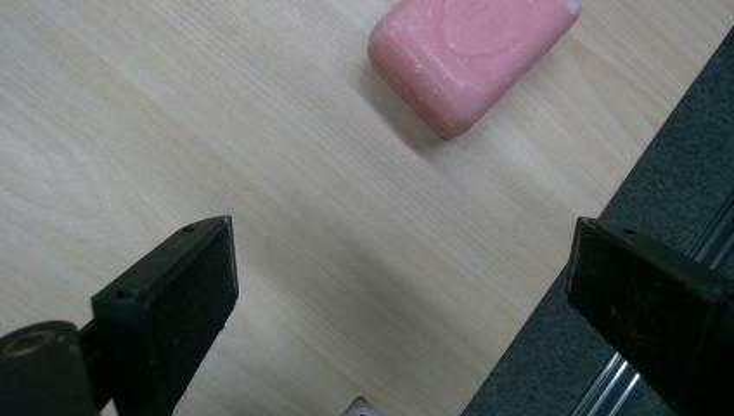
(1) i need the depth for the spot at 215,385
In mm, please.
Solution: 150 millimetres
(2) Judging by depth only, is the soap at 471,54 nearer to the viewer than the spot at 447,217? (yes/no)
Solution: yes
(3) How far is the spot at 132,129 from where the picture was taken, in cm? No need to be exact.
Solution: 15 centimetres
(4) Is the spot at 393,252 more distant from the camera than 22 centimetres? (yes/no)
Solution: no
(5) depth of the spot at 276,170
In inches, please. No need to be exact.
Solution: 6 inches
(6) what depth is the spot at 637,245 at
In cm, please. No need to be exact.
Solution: 8 centimetres
